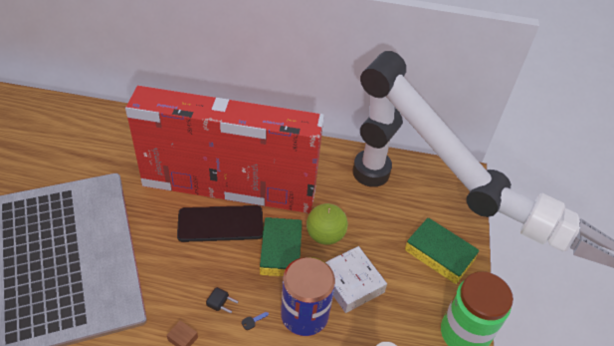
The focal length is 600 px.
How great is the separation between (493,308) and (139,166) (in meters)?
0.614

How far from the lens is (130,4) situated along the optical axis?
112.0 centimetres

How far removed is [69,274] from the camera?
36.95 inches

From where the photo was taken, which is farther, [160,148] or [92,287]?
[160,148]

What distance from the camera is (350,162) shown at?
1.149 meters

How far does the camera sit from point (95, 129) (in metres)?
1.163

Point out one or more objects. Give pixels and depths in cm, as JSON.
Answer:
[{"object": "box", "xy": [226, 148], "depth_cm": 96.8}, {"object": "can", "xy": [307, 295], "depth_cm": 83.0}, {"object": "jar", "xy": [477, 313], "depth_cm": 81.8}, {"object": "phone", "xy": [220, 223], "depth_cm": 102.5}]

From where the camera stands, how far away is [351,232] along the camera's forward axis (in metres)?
1.040

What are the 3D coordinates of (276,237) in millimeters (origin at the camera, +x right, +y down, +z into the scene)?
(-51, 106, 989)

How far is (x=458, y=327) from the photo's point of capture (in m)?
0.862

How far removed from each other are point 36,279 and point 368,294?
0.511 metres

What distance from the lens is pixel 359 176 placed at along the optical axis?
3.613 feet

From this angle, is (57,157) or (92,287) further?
(57,157)

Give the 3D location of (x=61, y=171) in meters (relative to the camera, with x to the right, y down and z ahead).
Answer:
(-0.442, -0.004, 1.089)

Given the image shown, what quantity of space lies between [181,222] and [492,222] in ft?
3.820

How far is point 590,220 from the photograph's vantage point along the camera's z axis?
1905 mm

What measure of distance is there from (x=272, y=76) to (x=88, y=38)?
37.1cm
